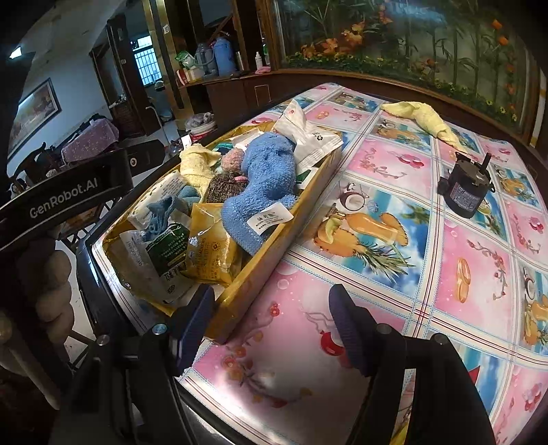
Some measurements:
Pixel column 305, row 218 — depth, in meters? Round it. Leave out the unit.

0.21

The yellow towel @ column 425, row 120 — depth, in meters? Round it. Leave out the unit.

0.33

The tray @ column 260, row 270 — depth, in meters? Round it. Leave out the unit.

0.15

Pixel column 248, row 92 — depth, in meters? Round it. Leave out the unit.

1.29

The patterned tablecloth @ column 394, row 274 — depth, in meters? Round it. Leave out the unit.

0.17

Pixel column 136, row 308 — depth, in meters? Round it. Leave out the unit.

0.17

